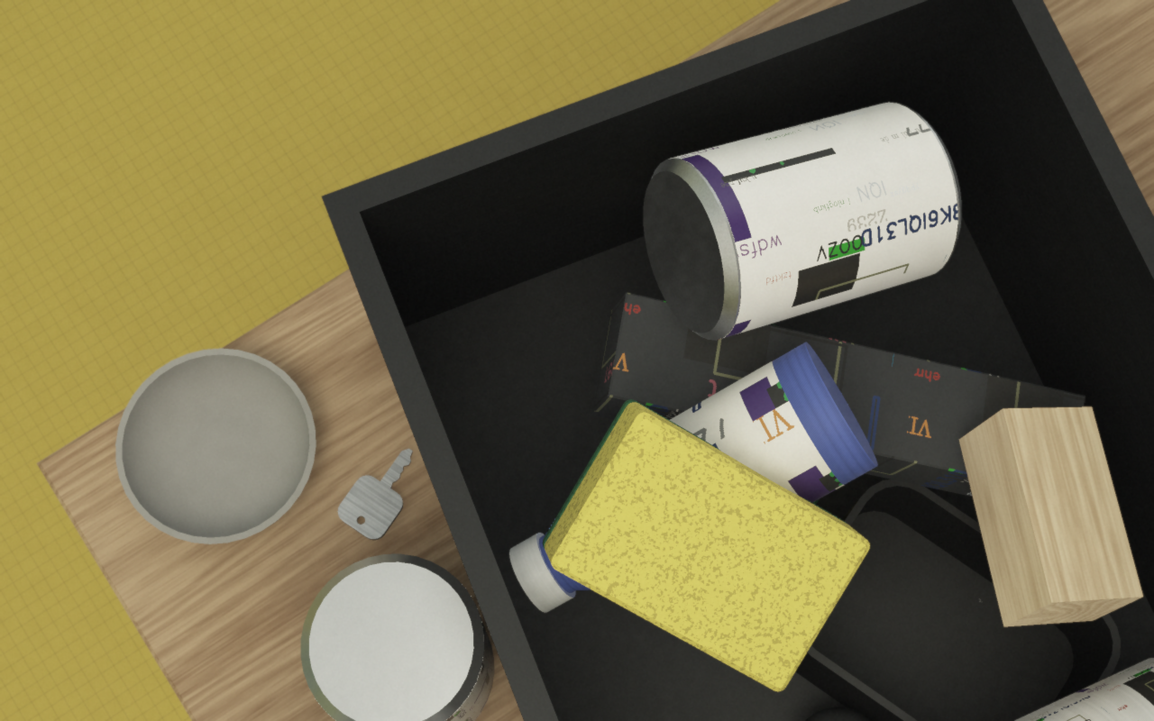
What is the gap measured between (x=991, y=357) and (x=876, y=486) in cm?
12.1

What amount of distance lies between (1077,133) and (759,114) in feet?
0.449

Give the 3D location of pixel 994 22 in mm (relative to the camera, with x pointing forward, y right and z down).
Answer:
(750, 175, -142)

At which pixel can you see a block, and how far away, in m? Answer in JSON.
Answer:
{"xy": [1048, 516], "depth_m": 0.694}

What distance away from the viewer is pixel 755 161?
0.690 metres

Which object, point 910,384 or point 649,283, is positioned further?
point 649,283

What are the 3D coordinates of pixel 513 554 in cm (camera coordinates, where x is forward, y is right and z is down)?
(72.4, -2.6, 7.9)

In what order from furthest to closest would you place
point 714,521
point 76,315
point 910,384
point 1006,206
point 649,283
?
1. point 76,315
2. point 649,283
3. point 1006,206
4. point 910,384
5. point 714,521

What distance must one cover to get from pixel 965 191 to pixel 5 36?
1069 mm

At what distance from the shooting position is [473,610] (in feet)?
2.369

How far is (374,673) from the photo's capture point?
713 millimetres

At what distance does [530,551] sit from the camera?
28.36 inches

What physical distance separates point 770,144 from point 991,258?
0.671 ft

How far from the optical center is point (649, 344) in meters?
0.730

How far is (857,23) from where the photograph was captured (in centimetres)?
72.2

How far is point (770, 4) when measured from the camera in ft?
5.393

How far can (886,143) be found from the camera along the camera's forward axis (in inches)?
27.76

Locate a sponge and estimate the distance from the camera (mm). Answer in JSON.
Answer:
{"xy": [703, 546], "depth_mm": 662}

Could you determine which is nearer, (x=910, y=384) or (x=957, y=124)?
(x=910, y=384)
